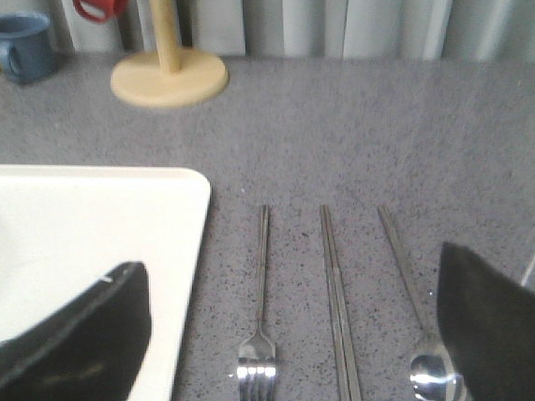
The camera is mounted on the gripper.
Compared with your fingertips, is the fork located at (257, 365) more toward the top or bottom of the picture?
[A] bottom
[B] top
A
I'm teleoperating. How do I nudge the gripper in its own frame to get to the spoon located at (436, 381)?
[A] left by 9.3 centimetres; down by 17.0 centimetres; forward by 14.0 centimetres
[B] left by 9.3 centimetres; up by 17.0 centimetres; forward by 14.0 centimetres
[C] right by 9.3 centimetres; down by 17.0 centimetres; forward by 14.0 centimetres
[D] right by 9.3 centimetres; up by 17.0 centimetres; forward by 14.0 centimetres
C
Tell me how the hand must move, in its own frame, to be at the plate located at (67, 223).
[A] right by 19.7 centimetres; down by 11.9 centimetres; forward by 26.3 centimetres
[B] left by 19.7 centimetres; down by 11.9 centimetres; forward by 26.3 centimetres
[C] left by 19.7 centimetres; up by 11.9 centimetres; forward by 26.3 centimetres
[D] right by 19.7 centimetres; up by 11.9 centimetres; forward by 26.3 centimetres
B
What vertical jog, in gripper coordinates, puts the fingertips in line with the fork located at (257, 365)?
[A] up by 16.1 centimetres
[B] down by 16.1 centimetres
B
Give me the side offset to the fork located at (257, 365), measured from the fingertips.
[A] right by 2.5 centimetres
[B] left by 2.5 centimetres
B
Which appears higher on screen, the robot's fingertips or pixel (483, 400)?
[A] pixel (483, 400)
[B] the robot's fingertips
B
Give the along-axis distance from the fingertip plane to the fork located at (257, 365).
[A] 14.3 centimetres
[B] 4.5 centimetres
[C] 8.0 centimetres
A
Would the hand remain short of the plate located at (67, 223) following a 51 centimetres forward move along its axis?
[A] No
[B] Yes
A
